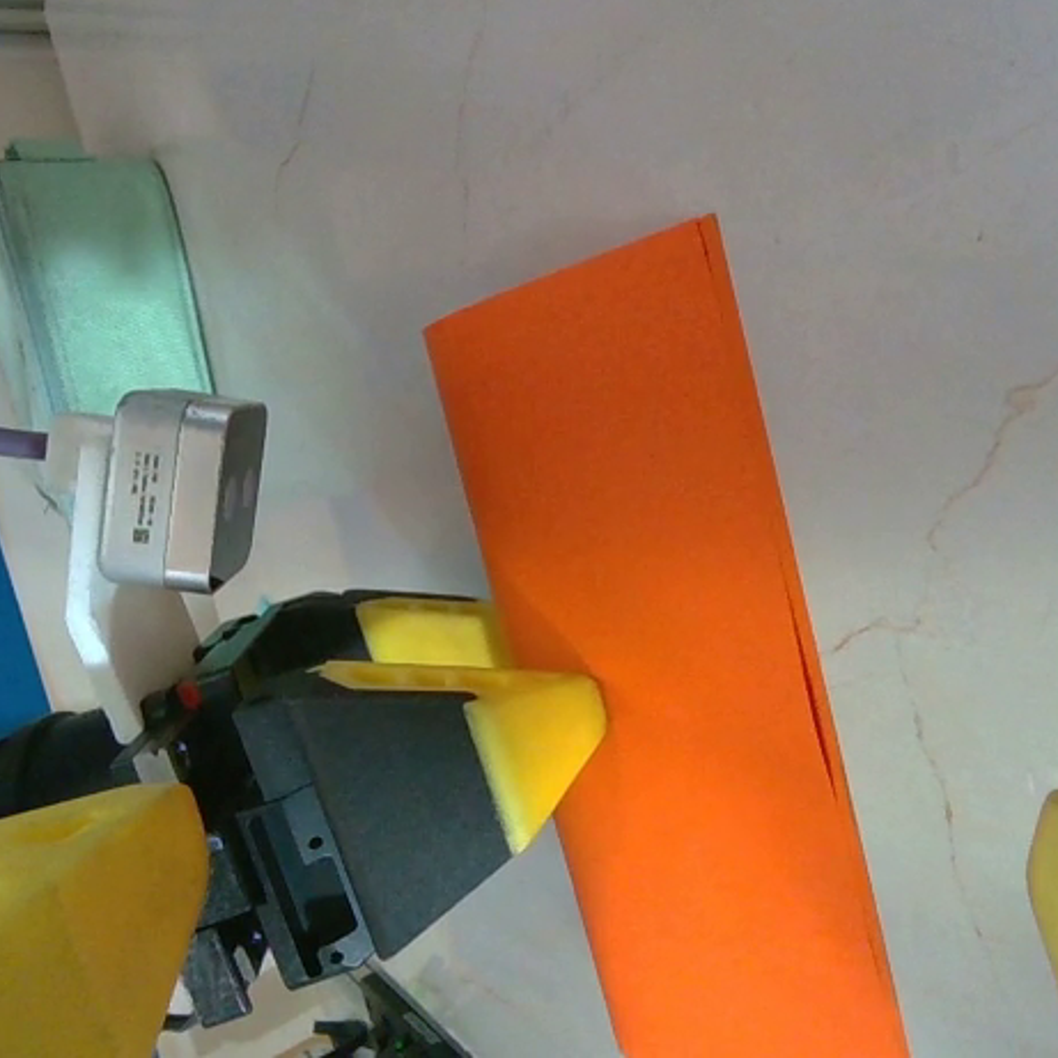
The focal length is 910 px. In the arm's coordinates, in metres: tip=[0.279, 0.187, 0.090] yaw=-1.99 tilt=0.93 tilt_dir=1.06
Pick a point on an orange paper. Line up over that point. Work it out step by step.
Orange paper: pixel (597, 382)
Going straight down, the gripper lands at: (1031, 611)
Gap right in the picture ≈ -0.110 m
Gap up in the picture ≈ 0.013 m
Picture right, in the arm's axes = (cos(yaw), sin(yaw)) = (cos(-1.99), sin(-1.99)) = (-0.407, -0.913)
Picture up, in the arm's axes = (-sin(yaw), cos(yaw)) = (0.913, -0.407)
Move = gap right · picture right + gap up · picture up = -0.110 · (-0.407, -0.913) + 0.013 · (0.913, -0.407) = (0.057, 0.095) m
Target = tip + move = (0.279, 0.187) + (0.057, 0.095) = (0.336, 0.282) m
Length of the move = √(0.057² + 0.095²) = 0.111 m
Lined up already (within 0.02 m)? 0.111 ≥ 0.02, so no
